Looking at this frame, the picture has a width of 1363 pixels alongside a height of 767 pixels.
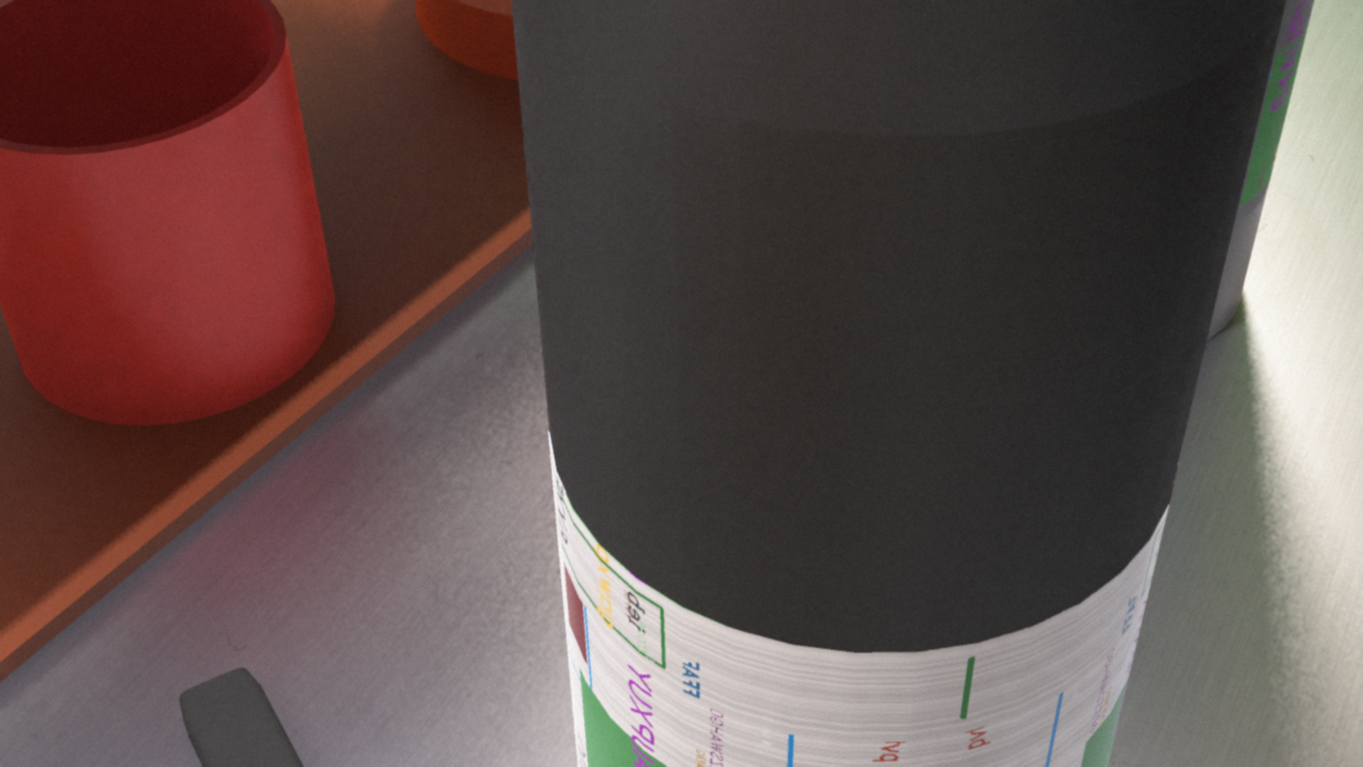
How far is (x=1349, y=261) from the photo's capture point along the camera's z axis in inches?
20.86

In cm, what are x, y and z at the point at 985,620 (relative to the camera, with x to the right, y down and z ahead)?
(3.7, 2.9, 22.6)

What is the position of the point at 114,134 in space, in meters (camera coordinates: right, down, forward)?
(-0.158, -0.069, 0.512)

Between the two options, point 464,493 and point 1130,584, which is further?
point 464,493

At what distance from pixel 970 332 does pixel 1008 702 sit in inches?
2.64

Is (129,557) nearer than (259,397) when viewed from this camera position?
Yes

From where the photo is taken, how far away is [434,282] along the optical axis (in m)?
0.520

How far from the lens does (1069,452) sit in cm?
21.0

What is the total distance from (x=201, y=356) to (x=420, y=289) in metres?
0.073

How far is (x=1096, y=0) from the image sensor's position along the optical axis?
175mm

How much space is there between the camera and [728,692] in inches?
9.42

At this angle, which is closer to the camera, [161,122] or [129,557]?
[129,557]

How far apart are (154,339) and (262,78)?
7.2 centimetres

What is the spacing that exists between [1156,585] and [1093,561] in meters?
0.221

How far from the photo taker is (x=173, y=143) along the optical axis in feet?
1.401

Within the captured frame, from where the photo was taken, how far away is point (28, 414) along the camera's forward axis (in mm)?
482

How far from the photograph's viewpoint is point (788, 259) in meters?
0.188
